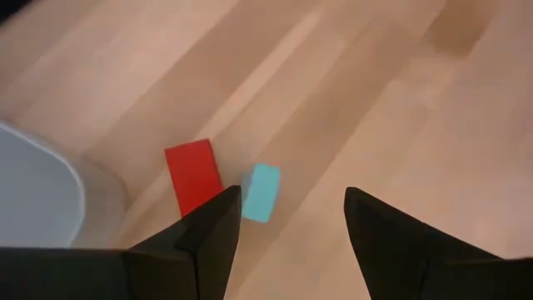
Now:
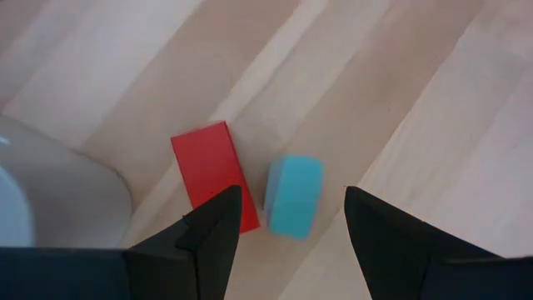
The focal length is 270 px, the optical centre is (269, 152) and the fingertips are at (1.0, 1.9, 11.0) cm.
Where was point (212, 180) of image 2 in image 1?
[197, 183]
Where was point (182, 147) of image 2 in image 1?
[174, 156]
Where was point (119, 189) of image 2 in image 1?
[116, 189]
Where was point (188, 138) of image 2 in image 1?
[179, 150]
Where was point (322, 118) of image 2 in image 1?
[283, 141]
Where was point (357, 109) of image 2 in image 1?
[310, 136]
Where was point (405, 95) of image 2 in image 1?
[344, 128]
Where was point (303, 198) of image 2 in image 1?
[267, 197]
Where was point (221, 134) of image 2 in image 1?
[205, 149]
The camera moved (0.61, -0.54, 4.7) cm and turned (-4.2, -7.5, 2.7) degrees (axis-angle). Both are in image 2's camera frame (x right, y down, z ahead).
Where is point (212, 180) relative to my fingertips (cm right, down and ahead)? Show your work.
Match in image 1: (197, 183)
Lens distortion: small
With the camera's turn undone = (197, 183) rotated by (4.2, 7.5, -2.7) degrees = (235, 165)
Shift in x = 235 − 212 = 23 px
Pixels from centre = 235 − 269 = -34 px
Depth = (focal length × move right − pixels from centre × move ahead) ÷ shift = (270 × 0.61 − (-34) × 4.7) ÷ 23 = (164.7 − (-159.8)) ÷ 23 = 324.5 ÷ 23 = 14.1 cm
Right of the camera = (x − centre x) × depth ÷ focal length = (212 − 269) × 14.1 ÷ 270 = -3.0 cm
Down from the camera = (y − centre y) × depth ÷ focal length = (180 − 152) × 14.1 ÷ 270 = 1.5 cm
Offset = (right, down, depth) − fingertips = (-3.0, 1.5, 14.1) − (1.0, 1.9, 11.0) = (-4.0, -0.4, 3.1) cm
Would the fingertips close on that exact spot? no
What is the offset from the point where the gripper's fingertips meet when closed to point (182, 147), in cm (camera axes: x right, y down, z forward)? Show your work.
Match in image 1: (174, 156)
Lens distortion: small
With the camera's turn undone = (174, 156) rotated by (4.2, 7.5, -2.7) degrees = (212, 140)
Shift in x = 212 − 182 = 30 px
Pixels from centre = 212 − 269 = -57 px
Depth = (focal length × move right − pixels from centre × move ahead) ÷ shift = (270 × 0.61 − (-57) × 4.7) ÷ 30 = (164.7 − (-267.9)) ÷ 30 = 432.6 ÷ 30 = 14.4 cm
Right of the camera = (x − centre x) × depth ÷ focal length = (182 − 269) × 14.4 ÷ 270 = -4.6 cm
Down from the camera = (y − centre y) × depth ÷ focal length = (147 − 152) × 14.4 ÷ 270 = -0.3 cm
Offset = (right, down, depth) − fingertips = (-4.6, -0.3, 14.4) − (1.0, 1.9, 11.0) = (-5.6, -2.2, 3.4) cm
Would the fingertips close on that exact spot? no
